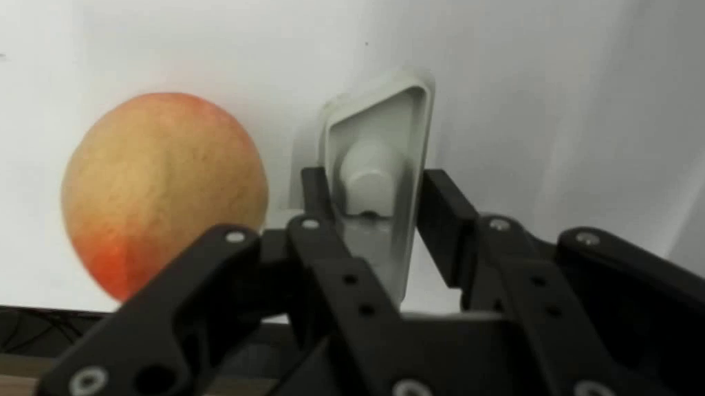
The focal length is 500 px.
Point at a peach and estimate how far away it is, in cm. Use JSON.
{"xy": [163, 175], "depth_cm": 15.4}
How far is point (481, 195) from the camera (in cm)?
21.5
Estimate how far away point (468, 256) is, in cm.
13.6
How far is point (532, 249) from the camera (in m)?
0.115
